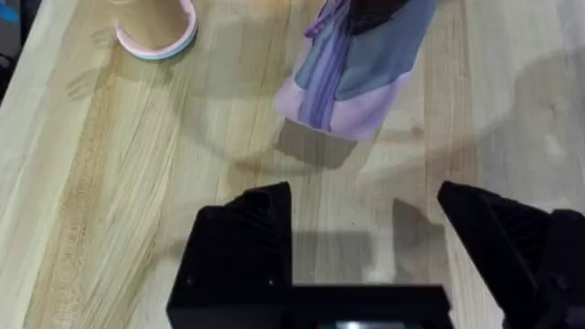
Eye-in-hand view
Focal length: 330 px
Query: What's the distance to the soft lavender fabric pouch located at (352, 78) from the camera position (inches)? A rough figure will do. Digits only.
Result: 7
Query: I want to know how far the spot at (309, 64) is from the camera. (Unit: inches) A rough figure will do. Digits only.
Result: 7
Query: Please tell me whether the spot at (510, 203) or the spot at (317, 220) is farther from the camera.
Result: spot at (317, 220)
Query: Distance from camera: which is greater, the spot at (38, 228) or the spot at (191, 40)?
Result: spot at (191, 40)
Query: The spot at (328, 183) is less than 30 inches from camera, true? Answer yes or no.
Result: Yes
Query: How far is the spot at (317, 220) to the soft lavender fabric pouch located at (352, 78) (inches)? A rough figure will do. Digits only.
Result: 5
